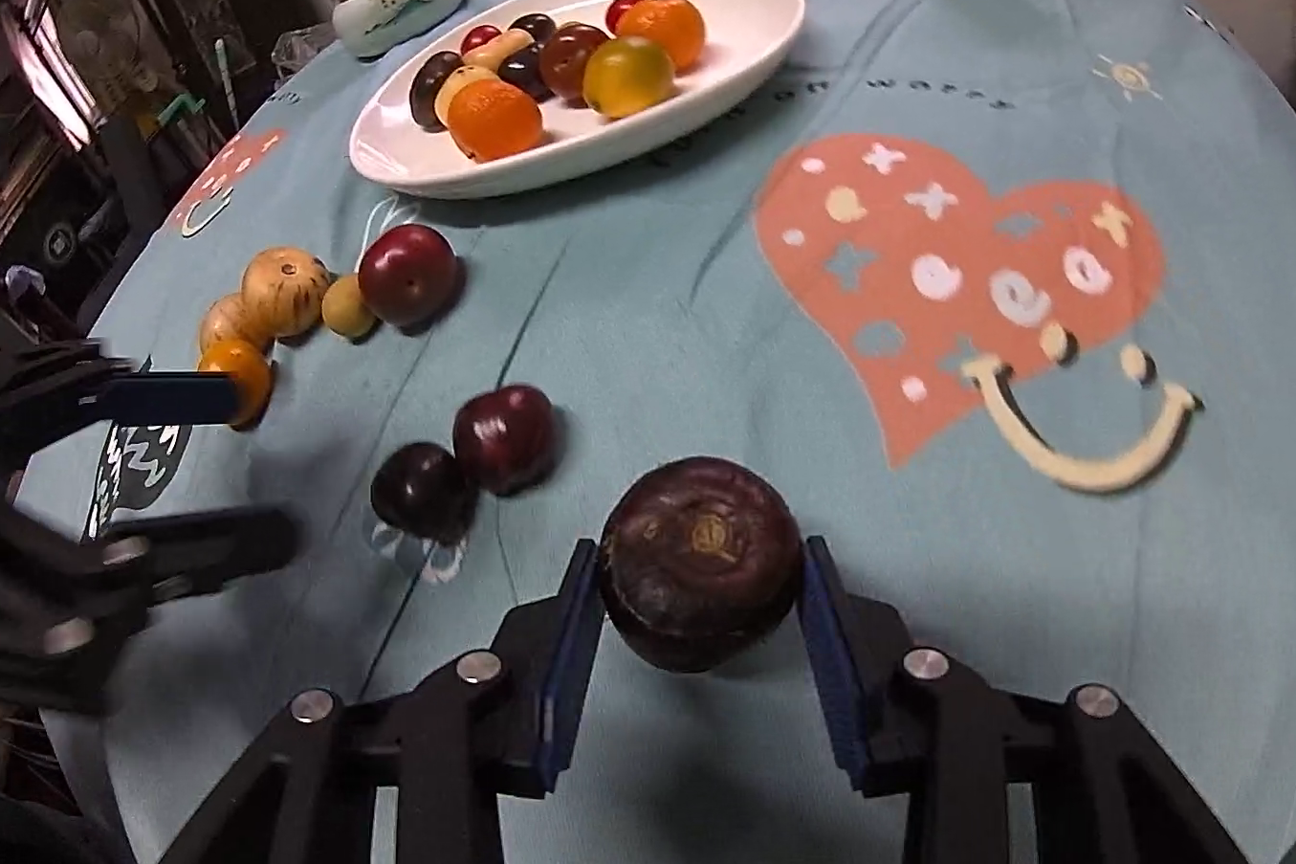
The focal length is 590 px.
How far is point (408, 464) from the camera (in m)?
0.154
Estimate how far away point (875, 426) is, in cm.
16.0
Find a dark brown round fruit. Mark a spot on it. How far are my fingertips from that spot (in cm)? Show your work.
Where the fingertips would meet: at (710, 569), depth ≈ 12.9 cm
Dark brown round fruit: at (699, 547), depth ≈ 10.7 cm
Ahead = object depth − fingertip depth = 10.7 − 12.9 = -2.2 cm
Right of the fingertips ≈ -0.2 cm
Down from the fingertips ≈ -1.0 cm
Total distance = √(ahead² + right² + down²) = √((-2.2)² + (-0.2)² + (-1.0)²) = 2.4 cm
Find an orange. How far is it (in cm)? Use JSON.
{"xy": [231, 357], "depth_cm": 19.2}
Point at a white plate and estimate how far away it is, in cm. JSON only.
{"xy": [752, 11], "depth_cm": 27.6}
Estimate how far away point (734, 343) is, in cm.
18.1
